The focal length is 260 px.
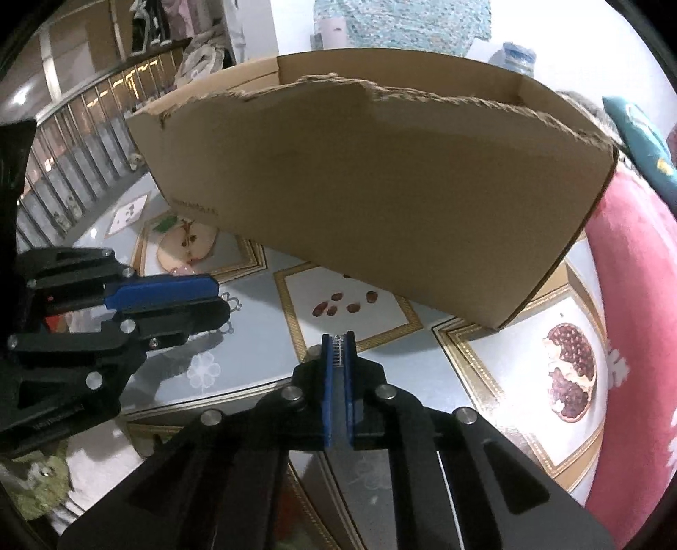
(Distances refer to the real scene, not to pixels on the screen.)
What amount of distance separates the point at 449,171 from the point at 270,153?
0.252 ft

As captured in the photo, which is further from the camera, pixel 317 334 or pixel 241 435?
pixel 317 334

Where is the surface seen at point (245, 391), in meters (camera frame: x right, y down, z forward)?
(-0.047, 0.058, 0.121)

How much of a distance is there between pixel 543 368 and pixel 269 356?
0.156 m

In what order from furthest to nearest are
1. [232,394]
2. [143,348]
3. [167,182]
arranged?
[167,182] > [232,394] > [143,348]

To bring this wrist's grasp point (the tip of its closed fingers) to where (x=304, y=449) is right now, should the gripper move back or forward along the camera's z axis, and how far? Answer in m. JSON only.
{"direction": "back", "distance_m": 0.063}

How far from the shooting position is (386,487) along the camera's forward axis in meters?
0.087

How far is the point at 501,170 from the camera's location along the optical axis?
0.063 meters

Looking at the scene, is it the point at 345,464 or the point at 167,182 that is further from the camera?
the point at 167,182

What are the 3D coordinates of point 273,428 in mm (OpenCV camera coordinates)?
(-17, 42, 64)

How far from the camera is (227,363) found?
13.1 cm

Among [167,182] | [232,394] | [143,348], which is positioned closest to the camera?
[143,348]

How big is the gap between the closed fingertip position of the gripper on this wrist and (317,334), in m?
0.016

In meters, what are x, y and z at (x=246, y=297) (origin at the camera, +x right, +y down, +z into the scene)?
(-0.056, 0.011, 0.157)

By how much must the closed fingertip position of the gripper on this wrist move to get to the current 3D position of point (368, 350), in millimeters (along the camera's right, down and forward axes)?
(16, 0, 1)

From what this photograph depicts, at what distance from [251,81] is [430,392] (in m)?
0.352

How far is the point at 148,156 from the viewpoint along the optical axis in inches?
6.28

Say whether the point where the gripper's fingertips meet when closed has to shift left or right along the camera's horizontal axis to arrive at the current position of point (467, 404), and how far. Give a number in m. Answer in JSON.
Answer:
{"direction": "right", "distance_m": 0.064}

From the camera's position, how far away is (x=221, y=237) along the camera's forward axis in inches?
7.62

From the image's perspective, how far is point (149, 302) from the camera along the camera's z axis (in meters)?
0.094

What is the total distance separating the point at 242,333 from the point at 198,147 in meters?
0.114

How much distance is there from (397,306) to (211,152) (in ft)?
0.451

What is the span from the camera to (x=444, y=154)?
0.231 feet

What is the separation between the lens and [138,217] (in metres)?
0.239

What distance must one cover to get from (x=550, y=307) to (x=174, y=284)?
0.217 m

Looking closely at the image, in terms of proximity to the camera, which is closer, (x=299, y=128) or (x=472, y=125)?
(x=472, y=125)

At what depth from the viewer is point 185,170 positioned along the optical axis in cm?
15.0
